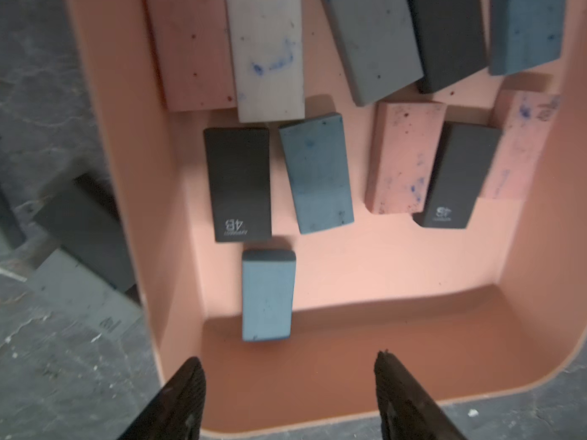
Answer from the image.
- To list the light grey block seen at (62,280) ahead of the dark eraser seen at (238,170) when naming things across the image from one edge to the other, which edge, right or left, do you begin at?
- Left.
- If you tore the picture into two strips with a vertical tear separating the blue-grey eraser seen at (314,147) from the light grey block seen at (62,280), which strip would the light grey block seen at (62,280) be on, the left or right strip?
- Left.
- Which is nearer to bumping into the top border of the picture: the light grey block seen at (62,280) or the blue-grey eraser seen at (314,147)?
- The blue-grey eraser.
